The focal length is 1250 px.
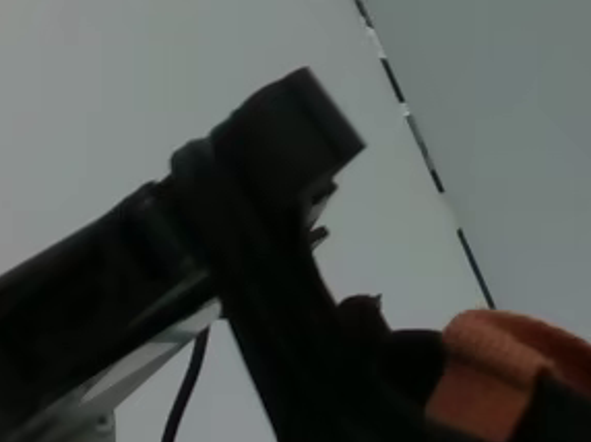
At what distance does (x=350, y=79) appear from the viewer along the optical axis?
0.925m

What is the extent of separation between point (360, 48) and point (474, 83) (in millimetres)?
109

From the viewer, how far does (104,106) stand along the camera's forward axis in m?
0.856

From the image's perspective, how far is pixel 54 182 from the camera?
848 mm

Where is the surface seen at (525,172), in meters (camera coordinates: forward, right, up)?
(0.853, 0.158, 0.033)

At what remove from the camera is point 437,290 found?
962mm

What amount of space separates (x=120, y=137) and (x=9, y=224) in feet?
0.306

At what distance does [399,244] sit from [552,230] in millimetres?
135

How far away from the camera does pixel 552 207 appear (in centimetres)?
84.4

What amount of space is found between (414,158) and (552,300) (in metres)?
0.150

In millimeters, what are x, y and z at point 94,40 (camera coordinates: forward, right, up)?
(851, -136, 123)

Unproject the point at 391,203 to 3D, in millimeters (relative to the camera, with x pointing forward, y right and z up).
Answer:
(944, 73, 13)

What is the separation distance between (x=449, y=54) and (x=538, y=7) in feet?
0.381

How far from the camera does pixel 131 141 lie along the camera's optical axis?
865 millimetres

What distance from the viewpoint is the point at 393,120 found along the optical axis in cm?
94.1

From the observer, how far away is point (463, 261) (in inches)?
38.21

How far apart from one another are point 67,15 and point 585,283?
1.300 feet

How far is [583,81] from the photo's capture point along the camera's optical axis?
754 mm
